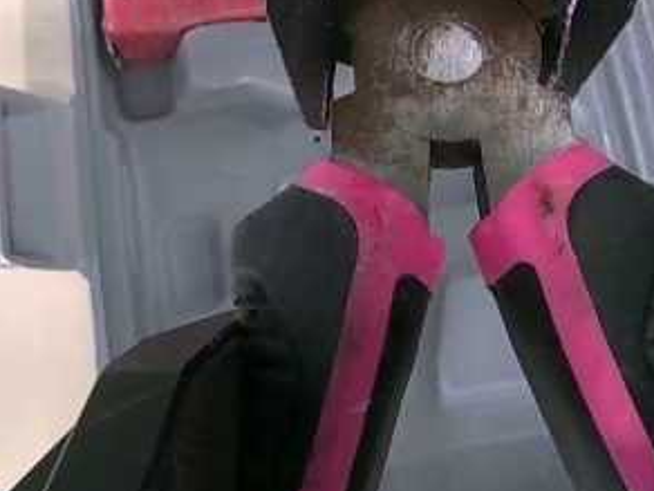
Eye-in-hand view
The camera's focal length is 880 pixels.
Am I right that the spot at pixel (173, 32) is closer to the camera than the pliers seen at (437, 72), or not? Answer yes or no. No
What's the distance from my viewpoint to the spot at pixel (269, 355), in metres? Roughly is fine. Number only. 0.09
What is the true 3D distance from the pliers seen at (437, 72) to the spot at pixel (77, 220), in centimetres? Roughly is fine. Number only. 12
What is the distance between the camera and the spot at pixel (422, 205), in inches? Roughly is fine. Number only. 4
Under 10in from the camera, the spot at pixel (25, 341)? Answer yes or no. Yes
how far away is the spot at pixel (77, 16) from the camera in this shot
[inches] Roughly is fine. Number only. 8
